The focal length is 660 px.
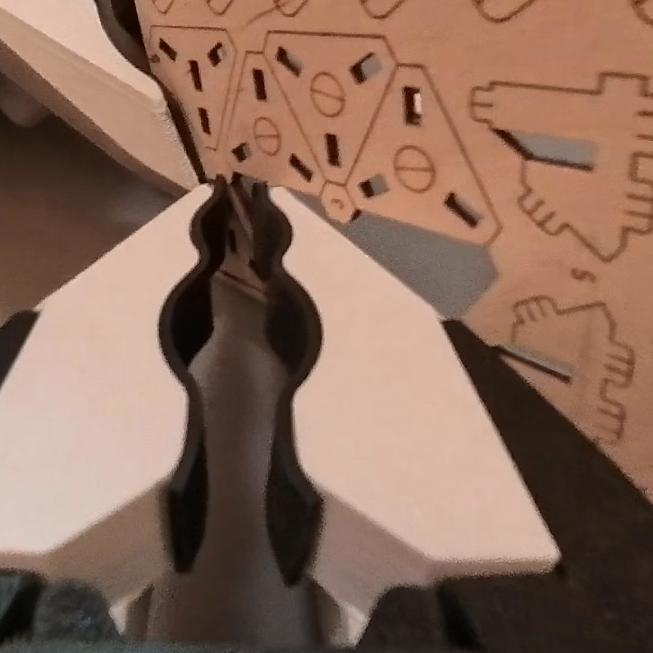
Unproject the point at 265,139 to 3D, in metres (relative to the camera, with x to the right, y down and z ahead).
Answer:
(-0.013, -0.038, 0.128)

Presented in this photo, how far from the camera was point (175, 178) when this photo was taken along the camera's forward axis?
143mm

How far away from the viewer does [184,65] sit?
134mm

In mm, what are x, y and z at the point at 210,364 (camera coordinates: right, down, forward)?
(-33, 9, 178)

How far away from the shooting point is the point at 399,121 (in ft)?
0.34

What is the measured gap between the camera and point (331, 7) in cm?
10.3

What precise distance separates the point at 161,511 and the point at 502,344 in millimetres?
61

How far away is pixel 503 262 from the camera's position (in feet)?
0.33

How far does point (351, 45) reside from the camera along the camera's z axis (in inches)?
4.06

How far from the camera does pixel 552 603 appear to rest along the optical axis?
67 mm

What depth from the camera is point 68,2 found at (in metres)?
0.13

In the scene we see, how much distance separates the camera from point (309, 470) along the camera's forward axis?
0.07m

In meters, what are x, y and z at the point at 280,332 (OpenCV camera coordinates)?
(-0.009, 0.000, 0.108)
